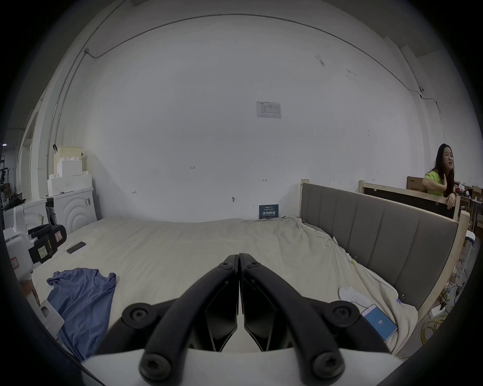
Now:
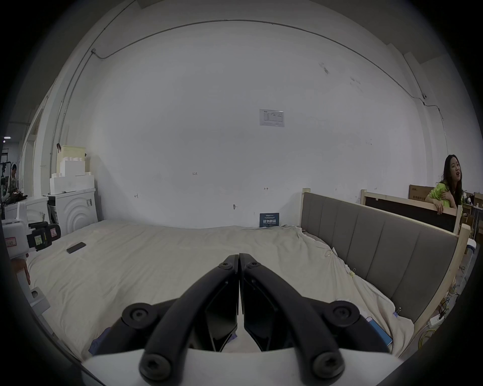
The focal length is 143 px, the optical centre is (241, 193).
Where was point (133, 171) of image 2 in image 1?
[130, 167]
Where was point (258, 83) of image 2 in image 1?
[254, 76]
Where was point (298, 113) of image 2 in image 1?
[295, 105]
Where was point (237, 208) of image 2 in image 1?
[236, 201]
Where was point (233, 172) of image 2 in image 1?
[231, 164]
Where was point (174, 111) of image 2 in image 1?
[170, 106]
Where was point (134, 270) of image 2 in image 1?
[135, 266]
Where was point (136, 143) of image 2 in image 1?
[132, 140]
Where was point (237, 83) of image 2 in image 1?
[233, 76]
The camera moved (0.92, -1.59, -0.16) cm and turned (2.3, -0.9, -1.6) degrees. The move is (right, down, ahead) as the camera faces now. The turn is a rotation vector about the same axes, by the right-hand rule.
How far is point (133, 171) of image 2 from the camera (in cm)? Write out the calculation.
In image 1: (130, 167)
Lens distortion: too large to triangulate
Depth by eye ≈ 115.4 cm
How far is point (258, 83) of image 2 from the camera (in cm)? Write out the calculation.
In image 1: (254, 76)
Lens distortion: too large to triangulate
Depth by eye ≈ 111.6 cm
